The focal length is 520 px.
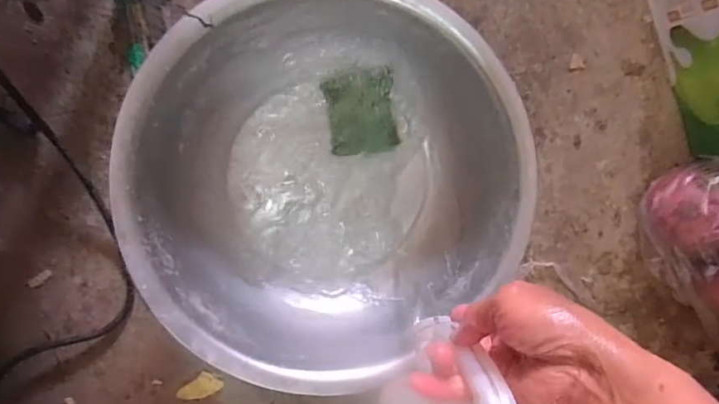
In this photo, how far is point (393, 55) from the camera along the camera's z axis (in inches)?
21.45

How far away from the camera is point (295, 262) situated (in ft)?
1.914

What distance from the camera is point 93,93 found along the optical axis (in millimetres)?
555

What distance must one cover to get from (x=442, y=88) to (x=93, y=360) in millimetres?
489

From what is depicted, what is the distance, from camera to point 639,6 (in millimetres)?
604

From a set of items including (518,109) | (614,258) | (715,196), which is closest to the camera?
(518,109)

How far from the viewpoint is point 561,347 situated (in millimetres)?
261

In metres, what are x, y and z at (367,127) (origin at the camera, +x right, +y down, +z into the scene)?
(0.009, -0.084, 0.575)

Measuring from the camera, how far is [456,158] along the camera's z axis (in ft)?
1.858

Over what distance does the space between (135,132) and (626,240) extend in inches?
22.57

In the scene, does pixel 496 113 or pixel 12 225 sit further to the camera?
pixel 12 225

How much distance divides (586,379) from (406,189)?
0.366m

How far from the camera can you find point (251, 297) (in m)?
0.561

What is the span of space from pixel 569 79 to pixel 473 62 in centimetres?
18.8

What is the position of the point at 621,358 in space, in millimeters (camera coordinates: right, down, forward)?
(125, 75, 246)

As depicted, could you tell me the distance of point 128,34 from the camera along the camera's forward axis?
549mm

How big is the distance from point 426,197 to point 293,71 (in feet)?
0.676

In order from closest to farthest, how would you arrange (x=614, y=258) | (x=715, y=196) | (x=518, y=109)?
(x=518, y=109) → (x=715, y=196) → (x=614, y=258)

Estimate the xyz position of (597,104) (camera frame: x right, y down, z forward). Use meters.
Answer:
(0.286, -0.117, 0.617)

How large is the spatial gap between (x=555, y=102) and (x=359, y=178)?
0.250 m

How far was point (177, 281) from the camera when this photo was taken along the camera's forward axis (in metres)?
0.490

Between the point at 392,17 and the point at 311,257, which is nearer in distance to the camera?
the point at 392,17
